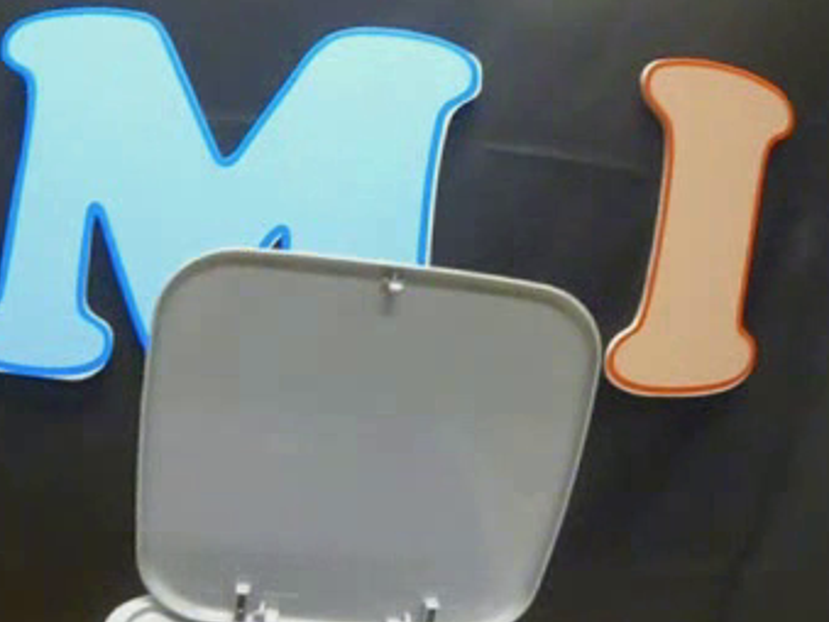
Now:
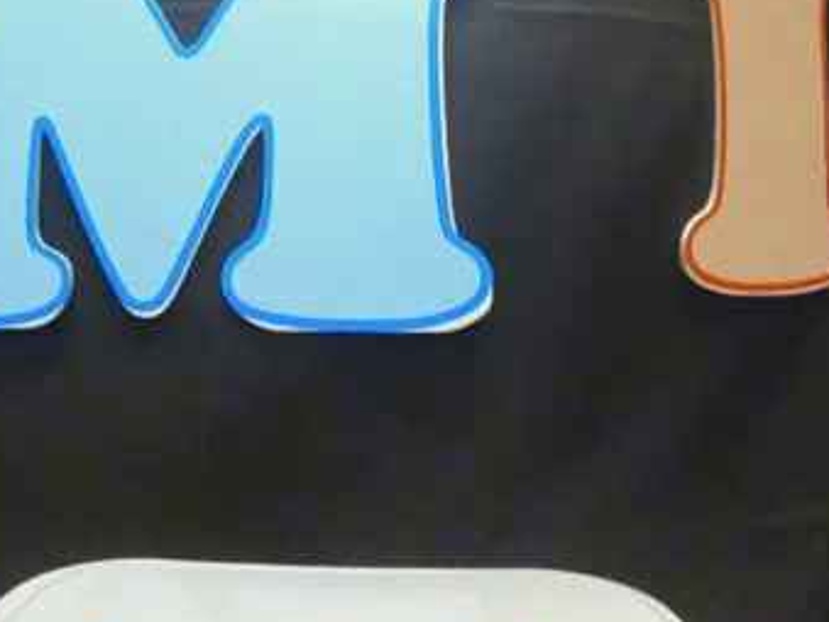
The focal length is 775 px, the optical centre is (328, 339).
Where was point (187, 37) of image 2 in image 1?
[225, 148]
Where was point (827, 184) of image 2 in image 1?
[739, 308]
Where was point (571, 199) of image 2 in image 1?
hidden
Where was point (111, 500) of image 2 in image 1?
[131, 524]
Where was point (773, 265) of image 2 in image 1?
[682, 373]
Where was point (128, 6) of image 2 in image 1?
[176, 110]
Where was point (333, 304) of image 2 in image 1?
hidden
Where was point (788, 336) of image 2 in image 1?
[687, 427]
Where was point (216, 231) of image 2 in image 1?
hidden
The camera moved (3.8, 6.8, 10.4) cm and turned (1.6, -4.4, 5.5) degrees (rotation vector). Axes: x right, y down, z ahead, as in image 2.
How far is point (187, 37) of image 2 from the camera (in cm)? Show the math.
Same point in image 1: (225, 148)
Lens distortion: too large to triangulate
Estimated depth ≈ 40.7 cm
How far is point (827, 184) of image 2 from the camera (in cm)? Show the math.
Same point in image 1: (739, 308)
Lens distortion: too large to triangulate
Estimated depth ≈ 44.1 cm
